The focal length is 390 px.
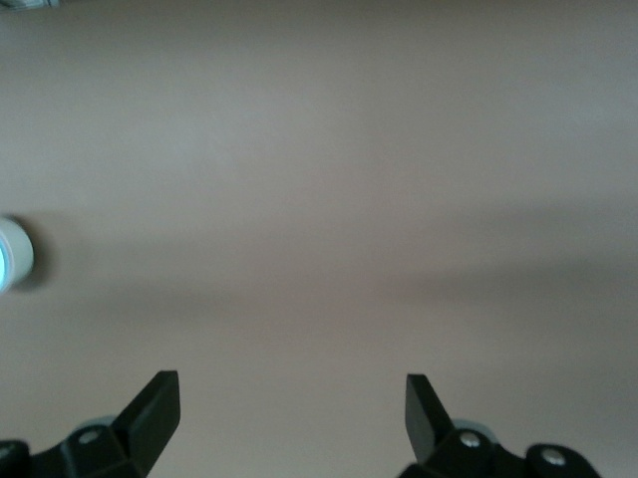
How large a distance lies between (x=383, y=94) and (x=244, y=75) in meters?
0.17

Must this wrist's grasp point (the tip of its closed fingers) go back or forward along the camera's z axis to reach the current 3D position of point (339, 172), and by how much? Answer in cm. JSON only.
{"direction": "forward", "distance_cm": 32.2}

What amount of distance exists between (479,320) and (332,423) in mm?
251

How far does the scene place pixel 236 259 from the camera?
527 millimetres

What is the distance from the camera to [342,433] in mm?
546

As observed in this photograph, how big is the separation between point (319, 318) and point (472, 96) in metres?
0.34

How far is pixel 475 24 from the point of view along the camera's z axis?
1.422ft

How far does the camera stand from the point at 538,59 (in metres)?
0.43

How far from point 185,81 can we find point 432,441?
1.654 feet

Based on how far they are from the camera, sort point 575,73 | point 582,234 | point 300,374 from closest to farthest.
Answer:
point 575,73 → point 582,234 → point 300,374

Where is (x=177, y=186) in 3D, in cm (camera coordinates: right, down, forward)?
(-19.4, -7.3, 51.9)

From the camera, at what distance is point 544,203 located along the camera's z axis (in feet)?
1.50

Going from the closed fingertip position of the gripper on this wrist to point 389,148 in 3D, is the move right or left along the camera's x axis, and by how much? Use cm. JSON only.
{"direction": "right", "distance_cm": 9.4}

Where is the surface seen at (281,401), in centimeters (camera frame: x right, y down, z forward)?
(-5.7, 23.2, 55.2)

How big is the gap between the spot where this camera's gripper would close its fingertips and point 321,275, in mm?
349

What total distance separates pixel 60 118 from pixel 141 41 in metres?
0.16

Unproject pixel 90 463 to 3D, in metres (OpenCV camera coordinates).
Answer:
(-0.056, 0.054, 0.092)

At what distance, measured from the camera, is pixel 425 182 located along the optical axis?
18.63 inches

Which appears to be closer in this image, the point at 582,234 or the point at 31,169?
the point at 582,234

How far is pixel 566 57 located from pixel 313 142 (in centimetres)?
30.0

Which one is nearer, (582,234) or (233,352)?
(582,234)

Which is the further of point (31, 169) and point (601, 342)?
point (31, 169)

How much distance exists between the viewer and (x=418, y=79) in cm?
45.3

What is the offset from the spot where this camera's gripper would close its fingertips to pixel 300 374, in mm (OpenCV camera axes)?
(-19, 129, 377)

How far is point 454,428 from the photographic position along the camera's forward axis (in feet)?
0.37

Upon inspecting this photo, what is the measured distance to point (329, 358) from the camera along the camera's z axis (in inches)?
20.88

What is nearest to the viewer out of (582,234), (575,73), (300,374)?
(575,73)
